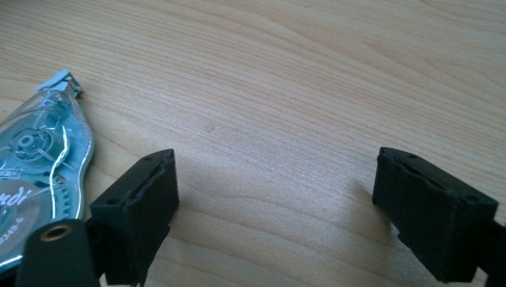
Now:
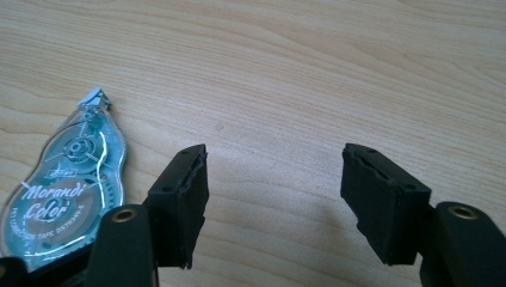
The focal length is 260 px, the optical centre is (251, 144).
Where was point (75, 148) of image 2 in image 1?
[25, 142]
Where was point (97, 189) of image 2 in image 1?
[48, 196]
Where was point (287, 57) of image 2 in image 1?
[293, 53]
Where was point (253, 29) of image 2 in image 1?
[257, 19]
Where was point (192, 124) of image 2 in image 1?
[177, 123]
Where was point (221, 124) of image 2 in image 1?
[212, 125]
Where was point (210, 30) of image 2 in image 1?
[208, 16]
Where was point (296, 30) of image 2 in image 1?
[305, 24]
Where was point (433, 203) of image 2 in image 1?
hidden
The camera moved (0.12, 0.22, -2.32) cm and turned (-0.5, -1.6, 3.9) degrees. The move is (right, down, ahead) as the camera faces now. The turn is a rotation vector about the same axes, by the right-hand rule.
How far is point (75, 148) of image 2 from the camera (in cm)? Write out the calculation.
Same point in image 1: (25, 142)
Lens distortion: small
Corrected for the turn = (25, 142) rotated by (0.5, 1.6, -3.9) degrees = (38, 155)
Disparity in x = 38 - 75 = -37 px
Pixels from centre = 38 - 251 = -213 px
Depth = (focal length × move right - pixels from centre × move ahead) / disparity = (260 × 0.12 - (-213) × (-2.32)) / (-37) = (31.2 - 494.16) / (-37) = -462.96 / (-37) = 12.5 cm
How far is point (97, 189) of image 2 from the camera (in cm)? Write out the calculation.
Same point in image 1: (48, 196)
Lens distortion: small
Corrected for the turn = (48, 196) rotated by (0.5, 1.6, -3.9) degrees = (64, 206)
Disparity in x = 64 - 97 = -33 px
Pixels from centre = 64 - 251 = -187 px
Depth = (focal length × move right - pixels from centre × move ahead) / disparity = (260 × 0.12 - (-187) × (-2.32)) / (-33) = (31.2 - 433.84) / (-33) = -402.64 / (-33) = 12.2 cm
